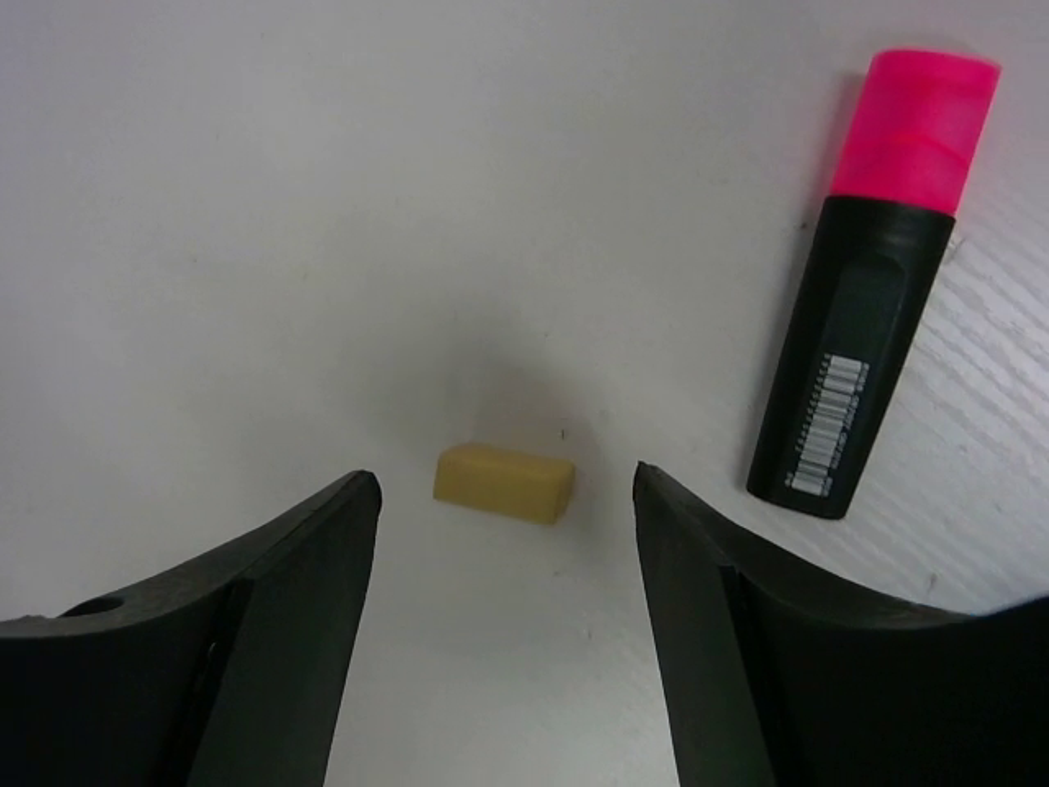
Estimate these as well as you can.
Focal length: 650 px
> Determine the physical width of the pink highlighter @ (x=887, y=220).
2.6 cm.
> Along whichever side is longest, how long is the pink highlighter @ (x=887, y=220)?
10.3 cm.
> Tell me the distance from the viewpoint to the pink highlighter @ (x=887, y=220).
13.9 cm.
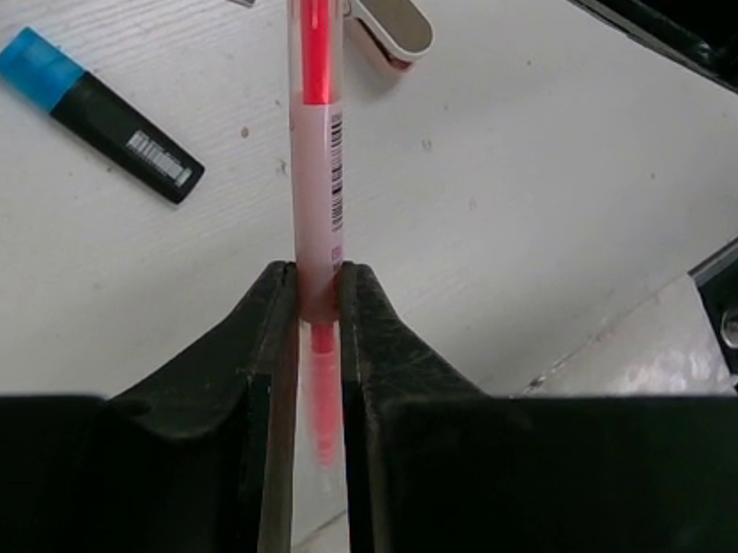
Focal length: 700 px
> Determine the physical width of the blue highlighter @ (x=59, y=87).
2.6 cm.
> Along whichever side is longest, how long is the blue highlighter @ (x=59, y=87)?
10.3 cm.
> Tell me the distance from the viewpoint to the blue highlighter @ (x=59, y=87).
31.4 cm.
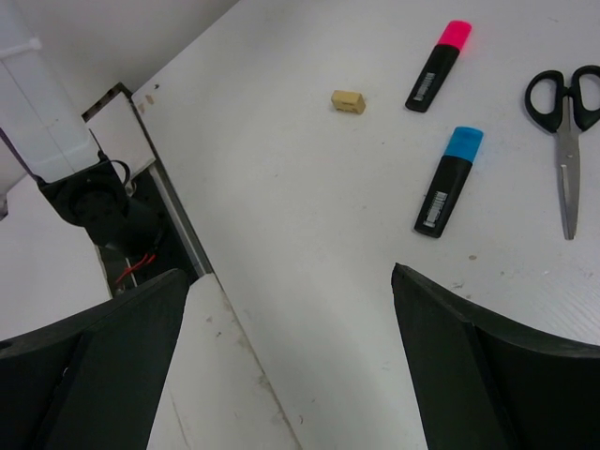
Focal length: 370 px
> Tell me the distance from the viewpoint to the scissors @ (x=557, y=122).
30.9 cm.
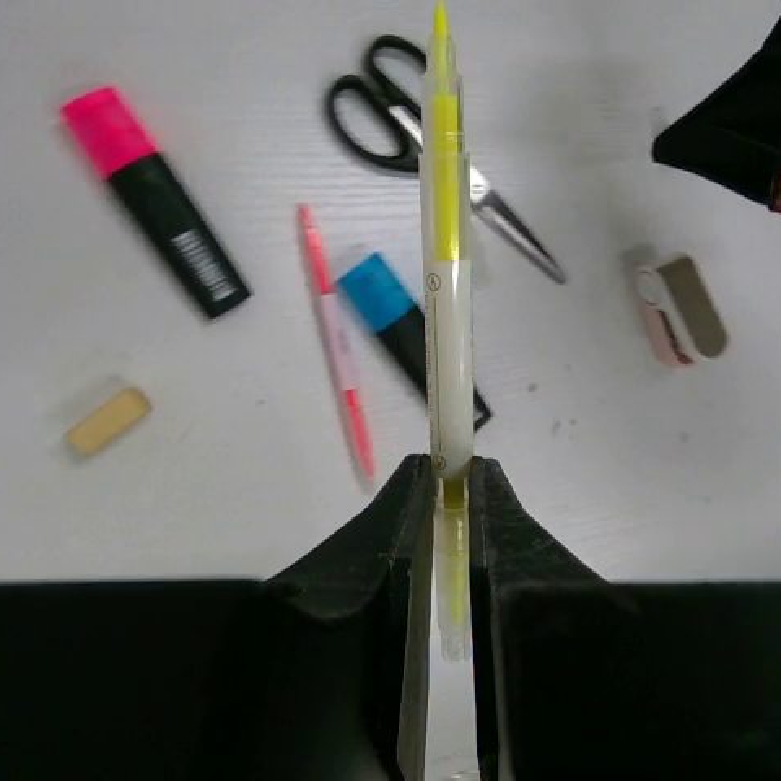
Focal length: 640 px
> Tell me the distance from the viewpoint to the tiny beige eraser @ (x=127, y=407).
27.0 cm.
